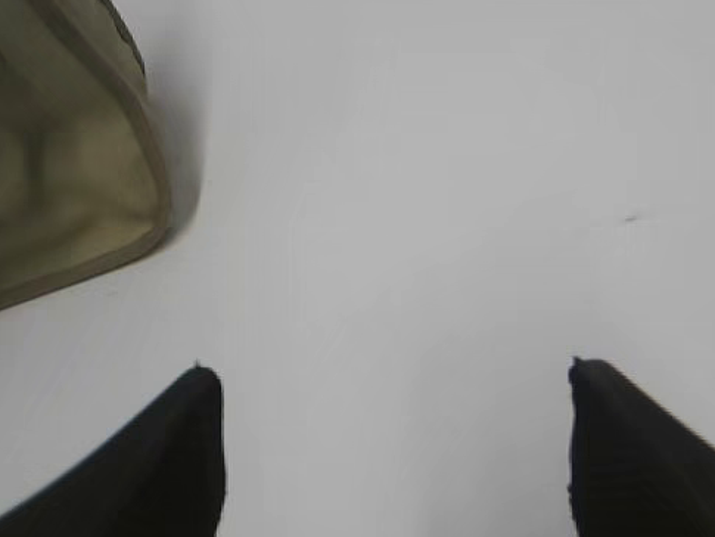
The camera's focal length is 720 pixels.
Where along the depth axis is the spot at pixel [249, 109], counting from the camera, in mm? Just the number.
471
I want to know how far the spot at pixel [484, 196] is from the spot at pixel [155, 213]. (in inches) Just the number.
7.2
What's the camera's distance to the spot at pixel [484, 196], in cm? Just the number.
39.5
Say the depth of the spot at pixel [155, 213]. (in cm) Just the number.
41.1
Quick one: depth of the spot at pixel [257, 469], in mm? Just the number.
340
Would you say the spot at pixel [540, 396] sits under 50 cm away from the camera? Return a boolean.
true
